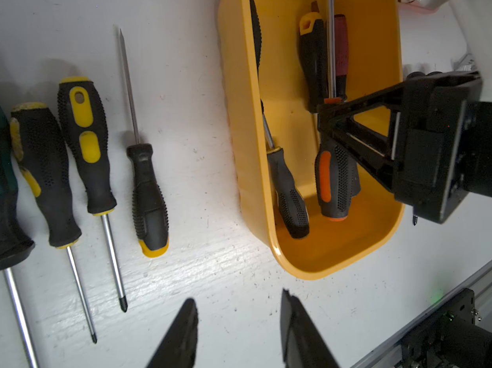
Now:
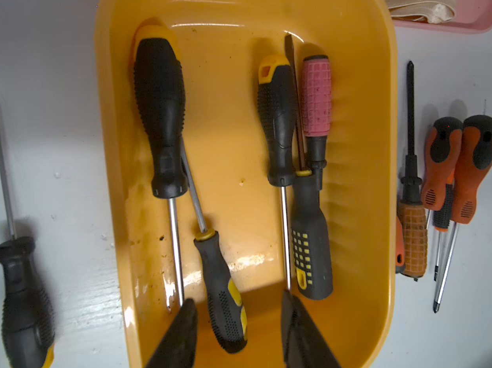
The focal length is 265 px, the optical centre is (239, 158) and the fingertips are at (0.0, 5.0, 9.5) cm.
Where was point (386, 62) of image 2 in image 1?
[392, 13]
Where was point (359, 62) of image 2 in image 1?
[370, 18]
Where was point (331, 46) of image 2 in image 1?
[346, 7]
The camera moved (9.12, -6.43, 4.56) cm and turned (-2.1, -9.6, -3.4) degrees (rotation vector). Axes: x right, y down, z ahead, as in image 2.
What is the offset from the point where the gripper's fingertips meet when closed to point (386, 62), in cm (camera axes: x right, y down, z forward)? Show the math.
Match in image 1: (392, 13)
Lens distortion: small
Without the rotation = (392, 13) rotated by (2.1, 9.6, 3.4) degrees = (473, -7)
Parallax in x = 473 - 386 = 87 px
Pixels from centre = 473 - 239 = 234 px
Depth = (focal length * move right - pixels from centre * move ahead) / parallax = (265 * 9.12 - 234 * 4.56) / 87 = (2416.8 - 1067.04) / 87 = 1349.76 / 87 = 15.5 cm
Right of the camera ≈ 8.6 cm
Down from the camera ≈ -5.3 cm
Offset = (right, down, depth) - fingertips = (8.6, -5.3, 15.5) - (0.0, 5.0, 9.5) = (8.6, -10.3, 6.0) cm
Is that point where the fingertips would close? no
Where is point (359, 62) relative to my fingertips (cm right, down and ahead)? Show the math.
Match in image 1: (370, 18)
Lens distortion: small
Without the rotation = (370, 18) rotated by (2.1, 9.6, 3.4) degrees = (445, -1)
Parallax in x = 445 - 359 = 86 px
Pixels from centre = 445 - 239 = 206 px
Depth = (focal length * move right - pixels from centre * move ahead) / parallax = (265 * 9.12 - 206 * 4.56) / 86 = (2416.8 - 939.36) / 86 = 1477.44 / 86 = 17.2 cm
Right of the camera ≈ 7.8 cm
Down from the camera ≈ -5.8 cm
Offset = (right, down, depth) - fingertips = (7.8, -5.8, 17.2) - (0.0, 5.0, 9.5) = (7.8, -10.8, 7.7) cm
Is that point where the fingertips would close? no
